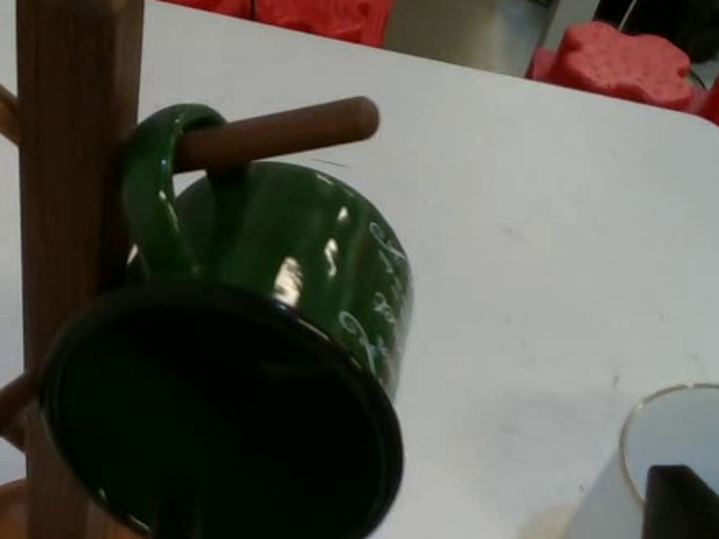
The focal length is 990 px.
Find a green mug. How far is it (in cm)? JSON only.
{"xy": [236, 373], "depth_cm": 31.4}
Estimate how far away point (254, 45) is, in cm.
81.9
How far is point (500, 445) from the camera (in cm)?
54.9
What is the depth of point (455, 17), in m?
2.082
